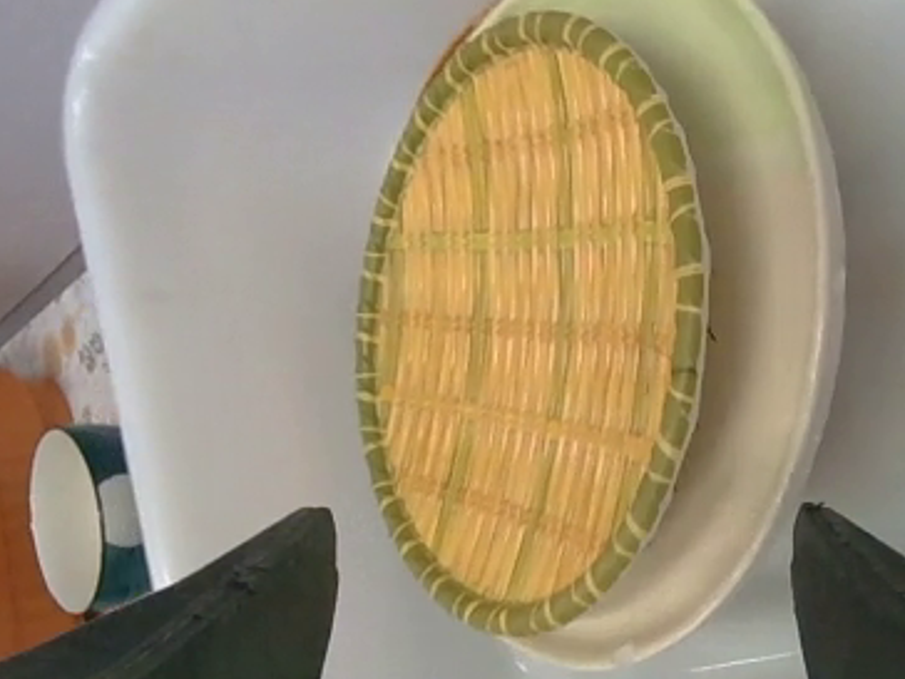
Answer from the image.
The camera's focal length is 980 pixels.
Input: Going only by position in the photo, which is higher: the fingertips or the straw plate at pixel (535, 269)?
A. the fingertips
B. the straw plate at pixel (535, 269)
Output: B.
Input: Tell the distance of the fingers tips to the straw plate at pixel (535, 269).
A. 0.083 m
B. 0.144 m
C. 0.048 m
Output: B.
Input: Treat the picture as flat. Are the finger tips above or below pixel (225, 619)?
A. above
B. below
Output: A.
